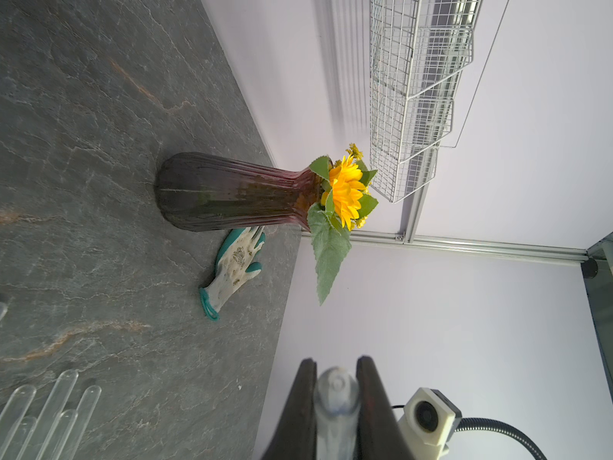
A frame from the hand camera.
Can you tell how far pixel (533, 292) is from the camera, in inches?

29.8 in

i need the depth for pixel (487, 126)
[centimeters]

47.1 cm

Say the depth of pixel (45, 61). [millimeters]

231 mm

